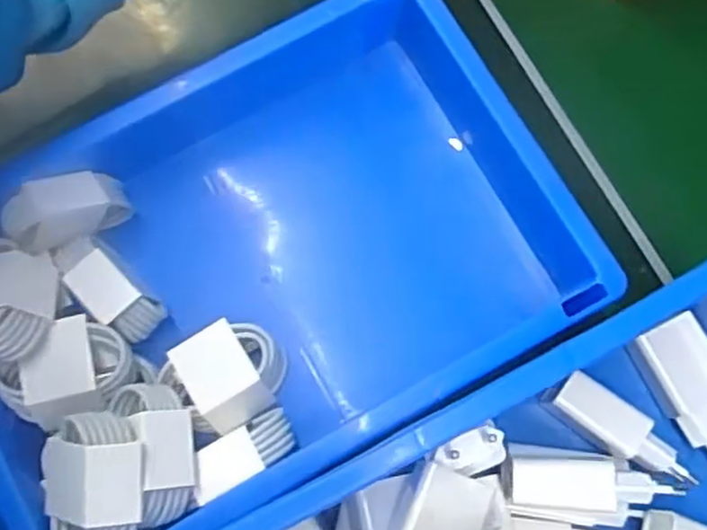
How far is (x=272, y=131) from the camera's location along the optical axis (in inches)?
16.26

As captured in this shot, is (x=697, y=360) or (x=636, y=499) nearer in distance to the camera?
(x=636, y=499)

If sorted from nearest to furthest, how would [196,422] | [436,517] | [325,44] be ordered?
[436,517], [196,422], [325,44]

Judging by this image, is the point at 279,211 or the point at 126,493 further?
the point at 279,211

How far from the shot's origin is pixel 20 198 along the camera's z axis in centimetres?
35.3

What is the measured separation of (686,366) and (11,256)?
0.36m

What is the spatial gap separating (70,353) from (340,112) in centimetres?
20.3

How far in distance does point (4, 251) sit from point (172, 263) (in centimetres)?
8.7

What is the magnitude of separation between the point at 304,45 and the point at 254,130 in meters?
0.06

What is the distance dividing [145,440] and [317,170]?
180 millimetres

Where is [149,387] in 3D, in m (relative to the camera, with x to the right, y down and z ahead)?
(-0.100, 0.060, 0.346)

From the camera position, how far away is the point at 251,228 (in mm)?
408

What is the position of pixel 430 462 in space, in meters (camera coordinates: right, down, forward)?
(0.035, 0.089, 0.317)

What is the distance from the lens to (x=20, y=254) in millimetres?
360

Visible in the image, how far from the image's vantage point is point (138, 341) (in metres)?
0.37

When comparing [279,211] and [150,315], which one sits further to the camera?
[279,211]

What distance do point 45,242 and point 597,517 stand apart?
32.2 centimetres

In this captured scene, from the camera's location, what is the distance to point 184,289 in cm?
39.9

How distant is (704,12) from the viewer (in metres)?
0.47

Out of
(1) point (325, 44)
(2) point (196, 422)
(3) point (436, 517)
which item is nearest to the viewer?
(3) point (436, 517)

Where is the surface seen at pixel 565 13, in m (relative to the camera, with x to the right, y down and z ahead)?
(0.145, -0.172, 0.483)

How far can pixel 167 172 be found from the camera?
41.0 centimetres

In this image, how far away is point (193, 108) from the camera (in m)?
0.41
